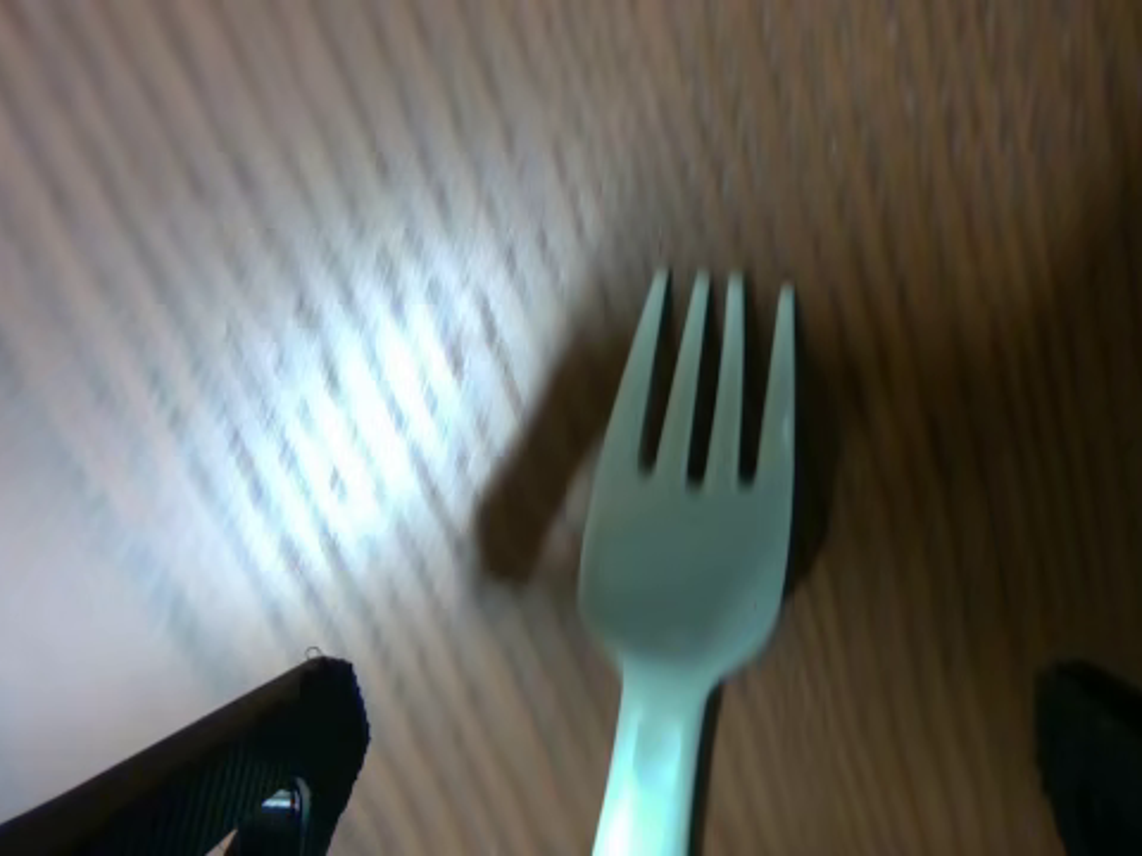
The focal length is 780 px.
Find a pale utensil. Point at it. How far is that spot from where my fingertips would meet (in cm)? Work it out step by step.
Where the fingertips would meet: pixel (678, 702), depth ≈ 9.5 cm
Pale utensil: pixel (684, 559), depth ≈ 9.7 cm
Forward = object depth - fingertip depth = 9.7 - 9.5 = 0.2 cm
Right of the fingertips ≈ 0.1 cm
Down from the fingertips ≈ -1.7 cm
Straight-line distance = √(forward² + right² + down²) = √(0.2² + 0.1² + (-1.7)²) = 1.7 cm
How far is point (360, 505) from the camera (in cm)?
11.0
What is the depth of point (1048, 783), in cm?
9.1
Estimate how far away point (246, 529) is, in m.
0.113
